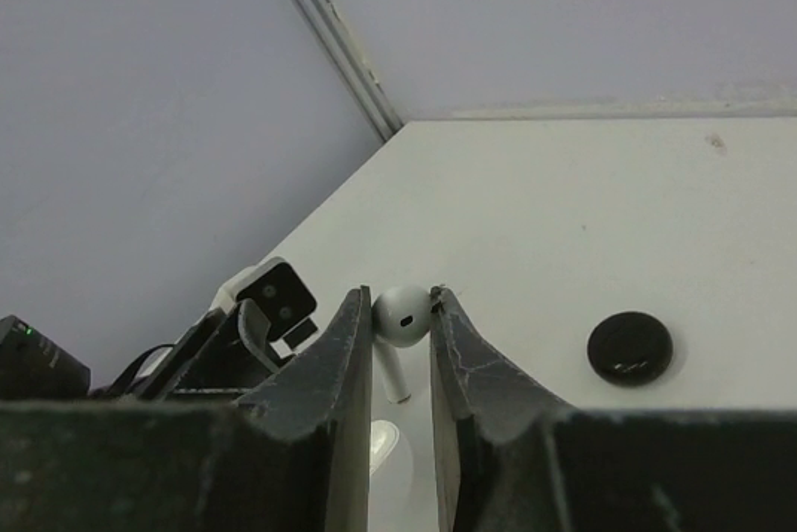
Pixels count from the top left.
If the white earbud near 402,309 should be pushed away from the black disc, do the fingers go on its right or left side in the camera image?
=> right
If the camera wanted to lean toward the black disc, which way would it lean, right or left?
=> right
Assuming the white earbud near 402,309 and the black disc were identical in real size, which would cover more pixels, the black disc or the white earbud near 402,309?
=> the white earbud
